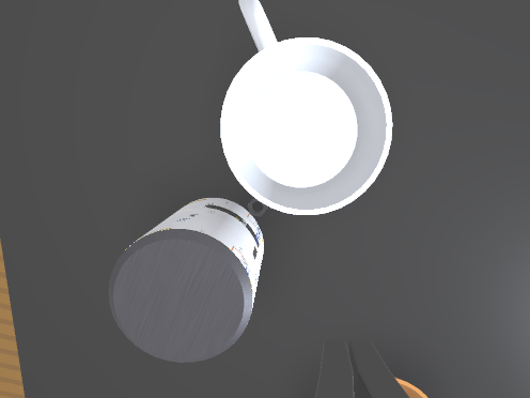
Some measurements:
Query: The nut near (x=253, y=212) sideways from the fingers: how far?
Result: Left by 4.5cm
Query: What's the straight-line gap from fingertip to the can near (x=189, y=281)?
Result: 11.0cm
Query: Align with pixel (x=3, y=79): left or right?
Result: Left
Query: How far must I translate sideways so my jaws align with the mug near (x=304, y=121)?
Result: Left by 0.8cm
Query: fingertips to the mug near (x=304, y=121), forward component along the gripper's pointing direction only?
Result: 19.2cm
